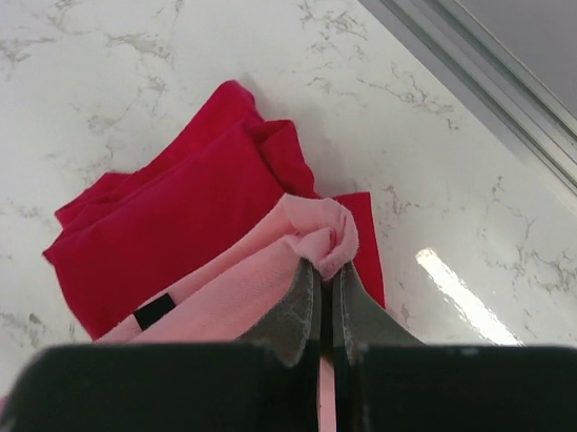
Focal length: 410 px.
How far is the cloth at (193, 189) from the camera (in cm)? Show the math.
True size ≈ 20.6 cm
Endpoints: (58, 277), (293, 125)
Size in the image = √((293 - 58)² + (277 - 125)²) = 280 px
Distance = focal length · true size / size in the image = 410 · 20.6 / 280 = 30.2 cm
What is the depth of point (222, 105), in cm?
32.5
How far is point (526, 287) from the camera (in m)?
0.31
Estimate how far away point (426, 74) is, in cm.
33.3
